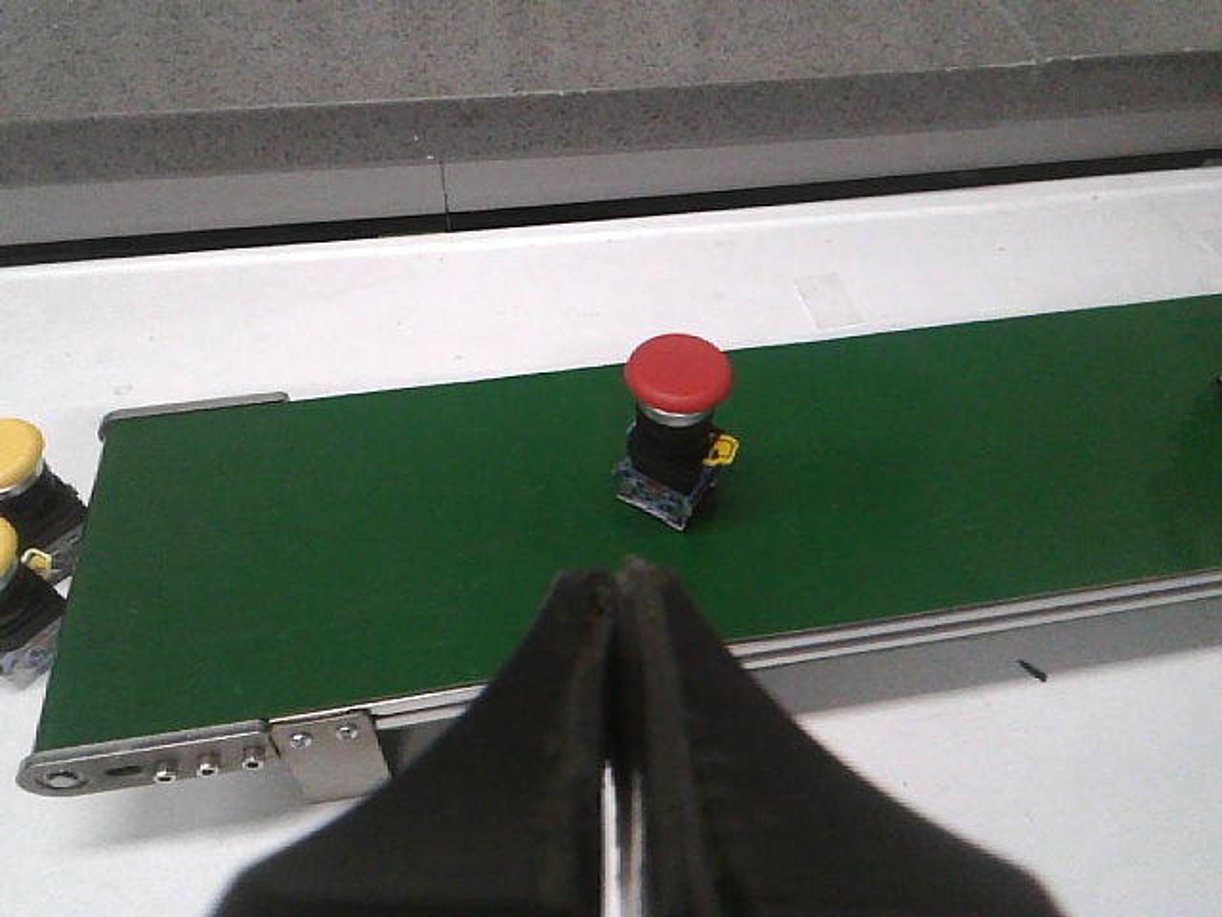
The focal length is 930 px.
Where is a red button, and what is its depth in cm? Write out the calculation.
Pixel: (676, 373)
Edge pixels: (625, 372), (732, 372)
Span in the image = 732 - 625 = 107 px
Actual span ≈ 3.8 cm
Depth = focal length × actual span / span in the image = 930 × 3.8 / 107 = 33.0 cm
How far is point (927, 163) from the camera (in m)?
0.640
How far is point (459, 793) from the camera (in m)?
0.069
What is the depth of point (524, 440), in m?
0.407
